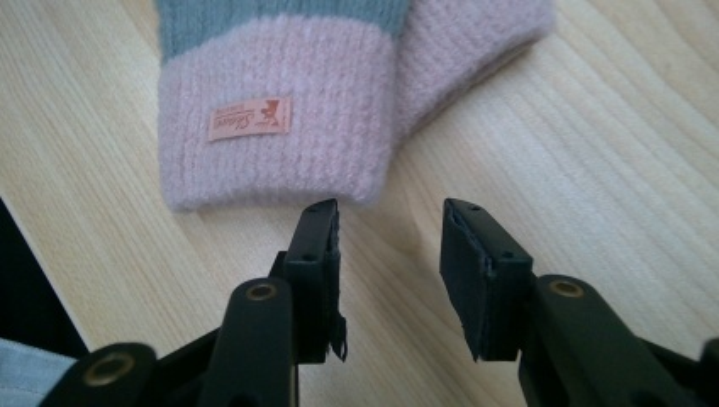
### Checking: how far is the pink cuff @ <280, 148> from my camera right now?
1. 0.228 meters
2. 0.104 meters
2.

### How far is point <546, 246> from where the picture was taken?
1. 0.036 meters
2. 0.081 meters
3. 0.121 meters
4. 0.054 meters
3.

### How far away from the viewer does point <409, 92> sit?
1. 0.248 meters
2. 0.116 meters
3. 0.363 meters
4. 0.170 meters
2.

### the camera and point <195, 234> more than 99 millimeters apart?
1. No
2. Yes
2.

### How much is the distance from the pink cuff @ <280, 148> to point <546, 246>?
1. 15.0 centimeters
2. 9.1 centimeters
2.

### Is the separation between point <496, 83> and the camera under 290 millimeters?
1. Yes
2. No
1.

